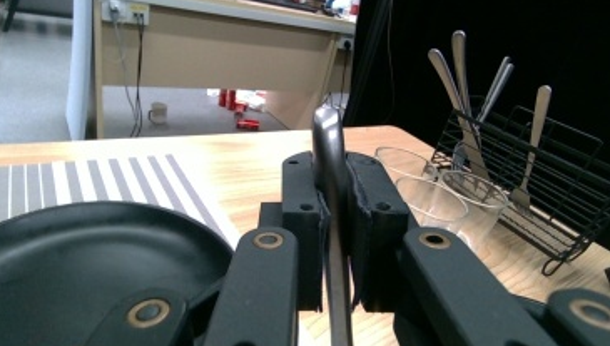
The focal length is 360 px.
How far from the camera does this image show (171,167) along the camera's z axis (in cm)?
44.9

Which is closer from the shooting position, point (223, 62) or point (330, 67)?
point (223, 62)

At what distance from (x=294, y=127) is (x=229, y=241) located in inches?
80.82

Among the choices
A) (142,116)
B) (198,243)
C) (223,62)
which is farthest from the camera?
(142,116)

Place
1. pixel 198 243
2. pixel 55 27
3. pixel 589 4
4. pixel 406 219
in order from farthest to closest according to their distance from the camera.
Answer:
pixel 55 27, pixel 589 4, pixel 198 243, pixel 406 219

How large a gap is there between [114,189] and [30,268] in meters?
0.131

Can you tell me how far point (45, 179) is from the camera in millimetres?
374

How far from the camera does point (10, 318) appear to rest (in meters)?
0.233

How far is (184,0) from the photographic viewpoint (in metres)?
1.457

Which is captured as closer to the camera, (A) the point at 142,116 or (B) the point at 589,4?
(B) the point at 589,4

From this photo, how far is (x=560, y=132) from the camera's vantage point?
112.9 centimetres

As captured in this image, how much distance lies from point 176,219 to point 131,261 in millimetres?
51

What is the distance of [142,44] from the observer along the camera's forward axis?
4.813 feet

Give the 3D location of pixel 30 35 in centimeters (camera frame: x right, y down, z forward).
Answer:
(-225.6, -112.8, 287.9)

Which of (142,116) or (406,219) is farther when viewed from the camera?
(142,116)

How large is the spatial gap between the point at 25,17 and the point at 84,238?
4117 millimetres

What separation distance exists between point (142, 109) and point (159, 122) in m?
0.175

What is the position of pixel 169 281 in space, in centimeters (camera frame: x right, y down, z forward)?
(-10.8, 8.6, 28.8)

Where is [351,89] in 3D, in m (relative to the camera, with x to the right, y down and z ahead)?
(0.225, -0.404, 1.748)

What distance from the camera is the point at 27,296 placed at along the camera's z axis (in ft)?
0.816

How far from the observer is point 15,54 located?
245.4cm

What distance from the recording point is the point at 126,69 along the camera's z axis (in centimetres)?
147.7

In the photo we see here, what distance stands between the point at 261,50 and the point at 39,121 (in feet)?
3.811
